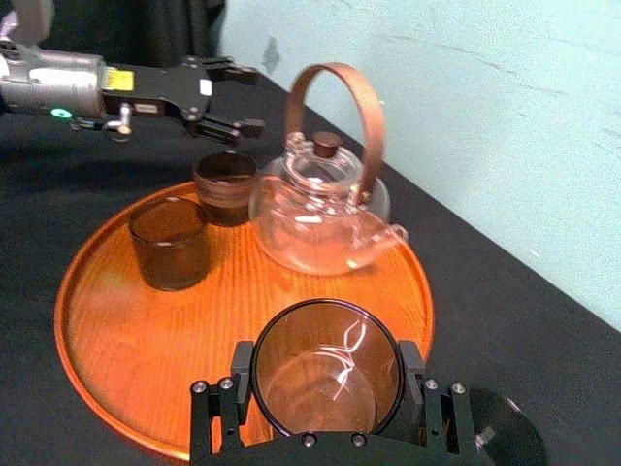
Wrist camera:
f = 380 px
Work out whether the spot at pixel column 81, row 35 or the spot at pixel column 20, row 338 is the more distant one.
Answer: The spot at pixel column 81, row 35.
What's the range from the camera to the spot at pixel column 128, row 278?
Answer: 0.352 m.
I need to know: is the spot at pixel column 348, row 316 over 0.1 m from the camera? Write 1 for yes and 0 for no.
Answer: 1
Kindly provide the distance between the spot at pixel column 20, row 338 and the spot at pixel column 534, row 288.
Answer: 0.476 m.
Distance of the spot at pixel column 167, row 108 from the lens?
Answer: 0.364 m.
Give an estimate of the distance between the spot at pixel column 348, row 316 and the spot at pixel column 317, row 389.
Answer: 0.041 m.
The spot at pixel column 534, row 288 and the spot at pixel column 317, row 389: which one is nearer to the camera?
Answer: The spot at pixel column 317, row 389.
